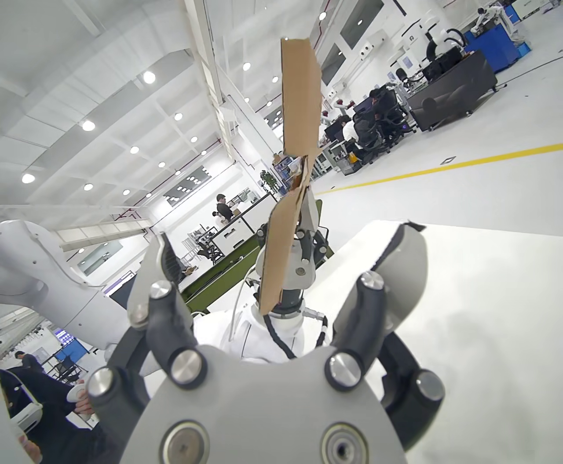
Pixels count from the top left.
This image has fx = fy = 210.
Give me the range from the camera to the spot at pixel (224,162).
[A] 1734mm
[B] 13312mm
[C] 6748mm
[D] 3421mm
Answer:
[C] 6748mm
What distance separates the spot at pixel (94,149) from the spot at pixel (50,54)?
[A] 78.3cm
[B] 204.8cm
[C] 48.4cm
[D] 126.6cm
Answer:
[B] 204.8cm
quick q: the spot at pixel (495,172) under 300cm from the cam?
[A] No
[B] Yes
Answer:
[B] Yes
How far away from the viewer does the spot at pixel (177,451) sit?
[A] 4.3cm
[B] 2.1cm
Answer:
[A] 4.3cm
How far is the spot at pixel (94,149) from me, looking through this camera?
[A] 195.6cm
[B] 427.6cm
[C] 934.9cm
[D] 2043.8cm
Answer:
[B] 427.6cm
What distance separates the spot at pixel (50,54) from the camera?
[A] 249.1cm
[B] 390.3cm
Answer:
[A] 249.1cm
